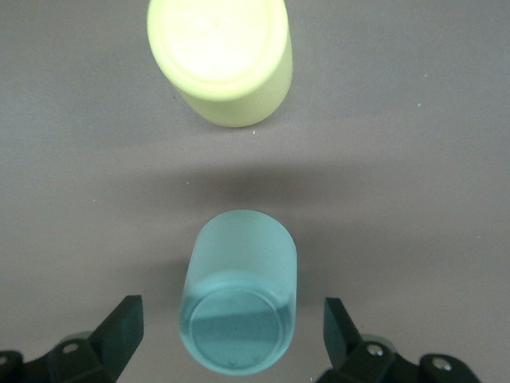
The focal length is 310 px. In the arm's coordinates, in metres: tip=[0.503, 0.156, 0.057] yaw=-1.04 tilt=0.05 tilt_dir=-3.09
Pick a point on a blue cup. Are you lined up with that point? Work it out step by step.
Blue cup: at (237, 306)
Going straight down, the gripper lands at: (236, 305)
Error right in the picture ≈ 0.003 m
Error up in the picture ≈ 0.011 m
Picture right, in the arm's axes = (cos(yaw), sin(yaw)) = (cos(-1.04), sin(-1.04)) = (0.506, -0.862)
Picture up, in the arm's axes = (-sin(yaw), cos(yaw)) = (0.862, 0.506)
Move = error right × picture right + error up × picture up = 0.003 × (0.506, -0.862) + 0.011 × (0.862, 0.506) = (0.011, 0.003) m
Target = tip + move = (0.503, 0.156) + (0.011, 0.003) = (0.514, 0.159) m
Length of the move = √(0.011² + 0.003²) = 0.011 m
Lined up (within 0.02 m)? 0.011 < 0.02, so yes
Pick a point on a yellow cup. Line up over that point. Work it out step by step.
Yellow cup: at (224, 51)
Going straight down, the gripper lands at: (236, 305)
Error right in the picture ≈ 0.000 m
Error up in the picture ≈ 0.121 m
Picture right, in the arm's axes = (cos(yaw), sin(yaw)) = (cos(-1.04), sin(-1.04)) = (0.506, -0.862)
Picture up, in the arm's axes = (-sin(yaw), cos(yaw)) = (0.862, 0.506)
Move = error right × picture right + error up × picture up = 0.000 × (0.506, -0.862) + 0.121 × (0.862, 0.506) = (0.104, 0.061) m
Target = tip + move = (0.503, 0.156) + (0.104, 0.061) = (0.607, 0.217) m
Length of the move = √(0.104² + 0.061²) = 0.121 m
Lined up before moving (within 0.02 m)? 0.121 ≥ 0.02, so no
